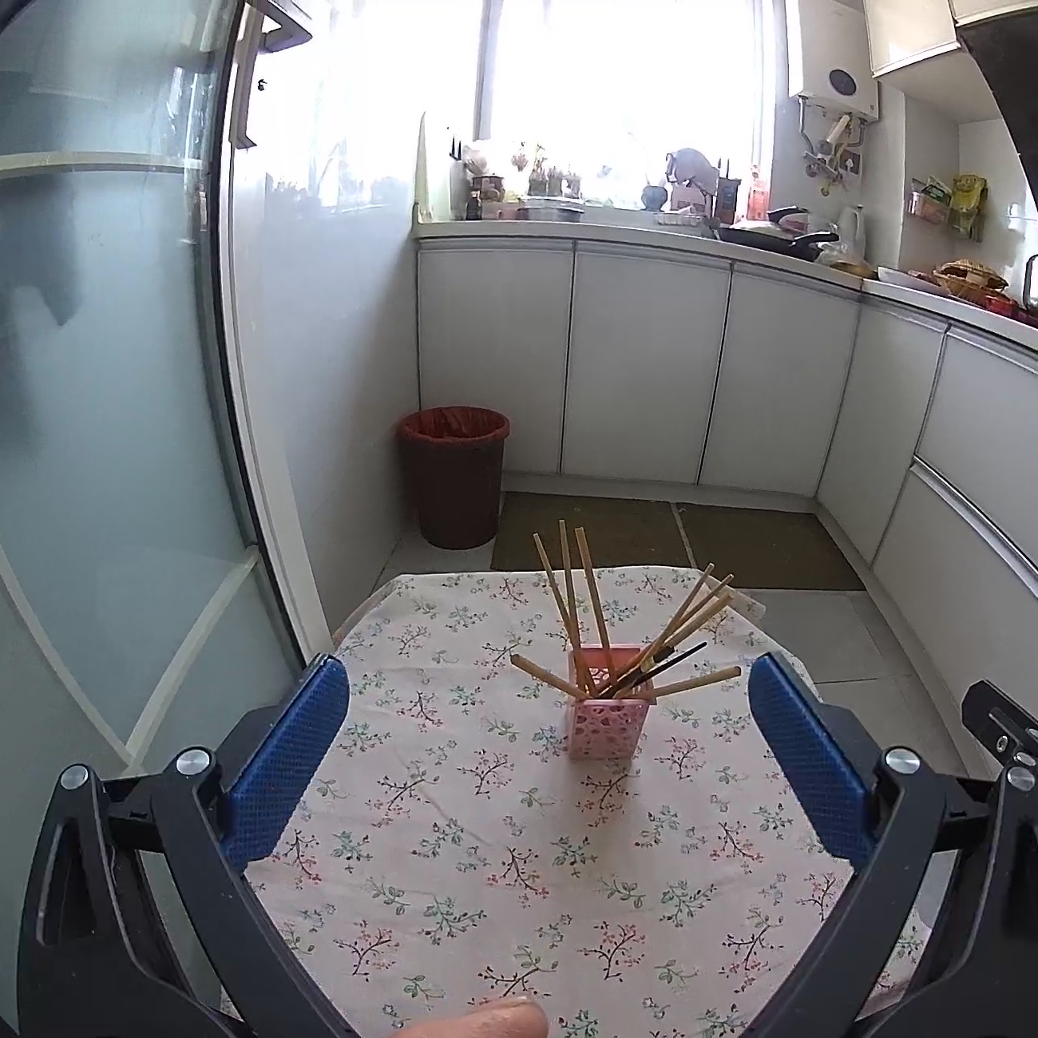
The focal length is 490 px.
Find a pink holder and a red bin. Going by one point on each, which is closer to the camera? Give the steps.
Pink holder: at (606, 725), depth ≈ 43.3 cm
Red bin: at (454, 476), depth ≈ 109.9 cm
Depths: 43.3 < 109.9
Closer: pink holder
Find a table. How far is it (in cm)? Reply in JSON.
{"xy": [425, 871], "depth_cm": 34.2}
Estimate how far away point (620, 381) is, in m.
1.251
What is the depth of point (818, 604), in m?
1.087
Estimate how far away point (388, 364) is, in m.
1.029
